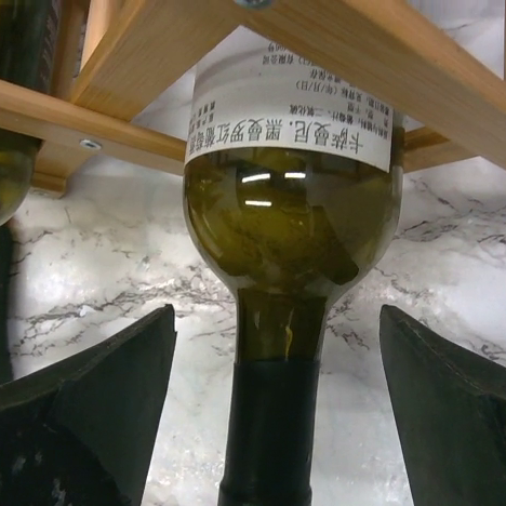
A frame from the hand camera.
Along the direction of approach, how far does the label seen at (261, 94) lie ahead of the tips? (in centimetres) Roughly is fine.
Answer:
3
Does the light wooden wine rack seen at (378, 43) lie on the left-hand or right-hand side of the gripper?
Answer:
right
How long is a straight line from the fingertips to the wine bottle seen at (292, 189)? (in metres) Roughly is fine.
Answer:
0.05
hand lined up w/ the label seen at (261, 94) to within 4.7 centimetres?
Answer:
no
